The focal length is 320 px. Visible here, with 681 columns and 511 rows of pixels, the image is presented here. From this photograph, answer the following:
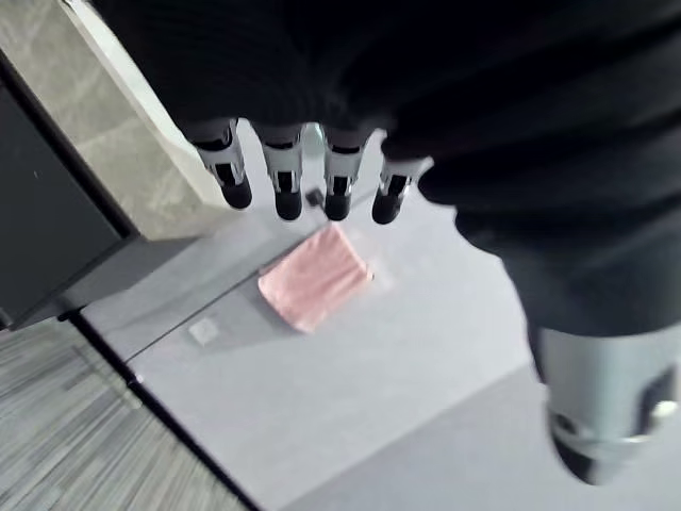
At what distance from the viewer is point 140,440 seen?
3.442 feet

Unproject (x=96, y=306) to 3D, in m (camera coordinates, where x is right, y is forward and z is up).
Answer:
(-0.855, 1.092, -0.133)

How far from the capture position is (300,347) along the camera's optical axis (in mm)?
1198

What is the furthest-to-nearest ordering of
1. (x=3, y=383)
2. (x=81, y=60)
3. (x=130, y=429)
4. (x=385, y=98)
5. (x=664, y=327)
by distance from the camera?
1. (x=130, y=429)
2. (x=3, y=383)
3. (x=81, y=60)
4. (x=664, y=327)
5. (x=385, y=98)

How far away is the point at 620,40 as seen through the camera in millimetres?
70

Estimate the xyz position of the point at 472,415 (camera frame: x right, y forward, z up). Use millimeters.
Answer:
(478, 1234, -571)

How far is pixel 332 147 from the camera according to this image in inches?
4.68

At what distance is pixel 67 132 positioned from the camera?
2.007 ft

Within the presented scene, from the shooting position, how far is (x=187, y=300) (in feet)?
3.700

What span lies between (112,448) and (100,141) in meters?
0.875

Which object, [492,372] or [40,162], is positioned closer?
[40,162]

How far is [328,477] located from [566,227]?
4.802 feet

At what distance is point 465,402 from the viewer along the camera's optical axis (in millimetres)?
1280

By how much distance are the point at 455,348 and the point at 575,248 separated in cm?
124.3

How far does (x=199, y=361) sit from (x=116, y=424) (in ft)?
0.941

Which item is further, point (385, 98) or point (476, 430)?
point (476, 430)

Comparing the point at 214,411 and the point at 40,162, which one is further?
the point at 214,411

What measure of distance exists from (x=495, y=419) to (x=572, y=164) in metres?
1.329

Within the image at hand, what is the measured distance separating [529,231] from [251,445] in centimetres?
140.2

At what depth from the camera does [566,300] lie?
0.129 m

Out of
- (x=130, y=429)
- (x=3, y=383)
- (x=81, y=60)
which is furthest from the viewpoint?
(x=130, y=429)

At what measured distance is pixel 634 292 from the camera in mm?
118

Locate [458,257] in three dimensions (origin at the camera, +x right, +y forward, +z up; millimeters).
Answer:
(405, 1184, 36)
